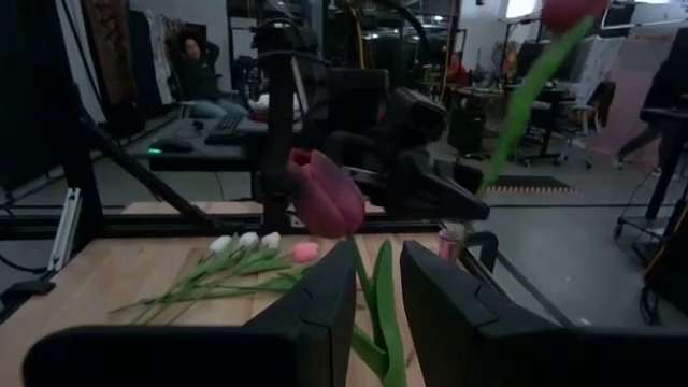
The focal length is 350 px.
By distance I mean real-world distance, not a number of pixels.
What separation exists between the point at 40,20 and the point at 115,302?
44.9cm

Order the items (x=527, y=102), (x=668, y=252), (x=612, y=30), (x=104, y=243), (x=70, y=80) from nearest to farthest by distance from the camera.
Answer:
(x=527, y=102) → (x=70, y=80) → (x=104, y=243) → (x=668, y=252) → (x=612, y=30)

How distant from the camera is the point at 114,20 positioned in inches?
137.42

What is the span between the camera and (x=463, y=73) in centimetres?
508.1

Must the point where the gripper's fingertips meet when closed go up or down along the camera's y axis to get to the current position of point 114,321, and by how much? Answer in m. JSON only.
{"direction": "down", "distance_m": 0.159}

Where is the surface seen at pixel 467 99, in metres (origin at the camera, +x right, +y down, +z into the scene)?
(1.608, -1.283, 4.689)

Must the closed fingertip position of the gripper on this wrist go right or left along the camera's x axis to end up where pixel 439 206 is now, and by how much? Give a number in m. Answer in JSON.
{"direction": "right", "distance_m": 0.063}

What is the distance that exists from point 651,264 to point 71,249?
2564 millimetres

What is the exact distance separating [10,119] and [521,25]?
222.24 inches

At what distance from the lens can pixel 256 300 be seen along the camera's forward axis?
0.542 meters

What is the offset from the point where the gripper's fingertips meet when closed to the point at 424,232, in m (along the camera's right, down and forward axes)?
(0.161, 0.066, 0.674)

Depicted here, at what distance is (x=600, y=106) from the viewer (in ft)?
13.410

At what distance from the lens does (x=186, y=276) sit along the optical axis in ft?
1.892

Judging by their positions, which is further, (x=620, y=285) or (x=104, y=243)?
(x=620, y=285)

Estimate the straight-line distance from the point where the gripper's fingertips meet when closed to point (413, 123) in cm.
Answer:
24.0

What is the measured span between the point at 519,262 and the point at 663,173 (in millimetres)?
1475

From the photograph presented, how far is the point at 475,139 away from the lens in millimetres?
4453

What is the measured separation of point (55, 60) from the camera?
1.831ft

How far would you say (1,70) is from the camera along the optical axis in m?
2.599

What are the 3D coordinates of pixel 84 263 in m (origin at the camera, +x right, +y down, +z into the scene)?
(-0.458, 0.120, 0.602)

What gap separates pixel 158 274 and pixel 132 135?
377.5 centimetres

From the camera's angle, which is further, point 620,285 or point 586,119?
point 586,119

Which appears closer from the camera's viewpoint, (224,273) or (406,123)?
(406,123)

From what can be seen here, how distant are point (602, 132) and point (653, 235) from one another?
224.1 centimetres

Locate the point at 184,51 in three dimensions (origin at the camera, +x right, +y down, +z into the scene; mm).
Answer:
(-1554, -1369, 3306)

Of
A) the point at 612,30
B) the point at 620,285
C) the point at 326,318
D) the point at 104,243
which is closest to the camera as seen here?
the point at 326,318

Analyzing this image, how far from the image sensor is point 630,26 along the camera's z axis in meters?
4.005
